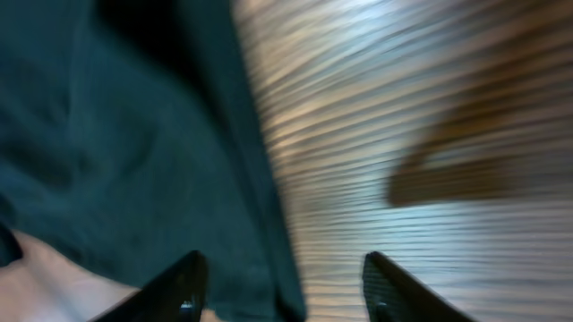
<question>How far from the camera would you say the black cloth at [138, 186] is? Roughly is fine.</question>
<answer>about 174 millimeters</answer>
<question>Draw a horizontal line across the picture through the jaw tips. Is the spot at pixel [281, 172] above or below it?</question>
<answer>above</answer>
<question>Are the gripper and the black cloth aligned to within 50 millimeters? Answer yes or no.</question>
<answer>no</answer>
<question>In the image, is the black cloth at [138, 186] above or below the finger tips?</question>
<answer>above</answer>
